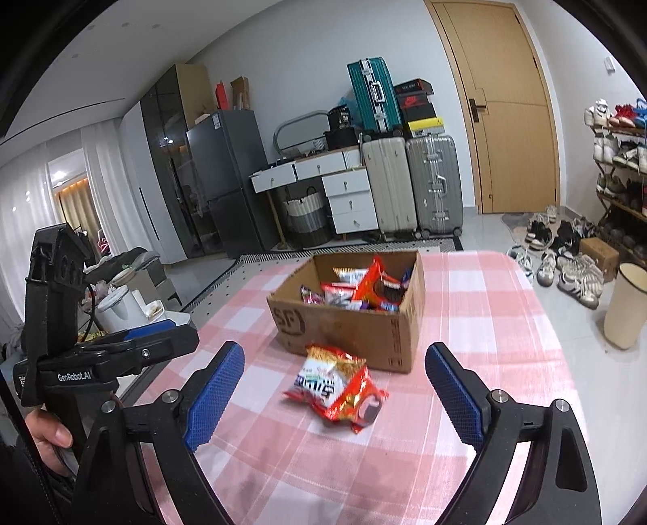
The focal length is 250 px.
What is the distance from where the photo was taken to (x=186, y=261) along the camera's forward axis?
3300mm

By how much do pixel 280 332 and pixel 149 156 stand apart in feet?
12.336

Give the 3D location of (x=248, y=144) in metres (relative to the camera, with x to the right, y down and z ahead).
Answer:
(-0.927, -1.452, 2.279)

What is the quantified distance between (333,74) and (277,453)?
2820mm

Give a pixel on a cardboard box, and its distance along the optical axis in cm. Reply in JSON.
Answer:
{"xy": [344, 329], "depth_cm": 34.3}

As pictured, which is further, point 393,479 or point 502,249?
point 502,249

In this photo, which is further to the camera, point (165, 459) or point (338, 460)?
point (338, 460)

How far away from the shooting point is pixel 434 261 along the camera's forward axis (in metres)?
0.611

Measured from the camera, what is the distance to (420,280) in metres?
0.405

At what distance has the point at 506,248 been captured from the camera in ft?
5.113

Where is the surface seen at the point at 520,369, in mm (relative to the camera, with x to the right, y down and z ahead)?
(273, 132, 273)

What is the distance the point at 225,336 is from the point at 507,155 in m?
2.741

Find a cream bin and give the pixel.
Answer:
[624,306]

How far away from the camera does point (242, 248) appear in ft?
8.936

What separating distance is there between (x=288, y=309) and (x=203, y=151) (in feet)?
8.819

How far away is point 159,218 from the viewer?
2.982 meters

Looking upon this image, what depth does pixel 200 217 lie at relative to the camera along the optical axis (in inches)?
110.64

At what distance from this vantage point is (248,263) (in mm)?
2578

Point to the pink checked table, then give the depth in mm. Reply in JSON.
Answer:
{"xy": [485, 306], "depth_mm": 413}
